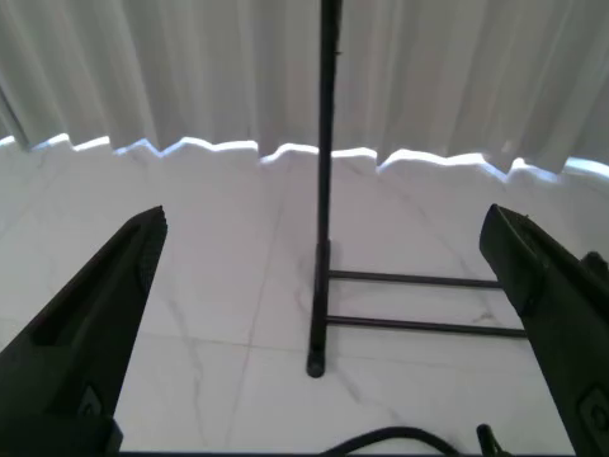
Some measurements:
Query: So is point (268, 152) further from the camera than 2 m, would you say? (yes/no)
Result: No.
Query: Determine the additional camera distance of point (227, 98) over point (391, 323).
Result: Approx. 0.43 m.
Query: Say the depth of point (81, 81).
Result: Approx. 1.38 m.
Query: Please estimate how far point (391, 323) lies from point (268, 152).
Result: Approx. 0.79 m.
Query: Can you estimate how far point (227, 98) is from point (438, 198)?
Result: Approx. 0.78 m.
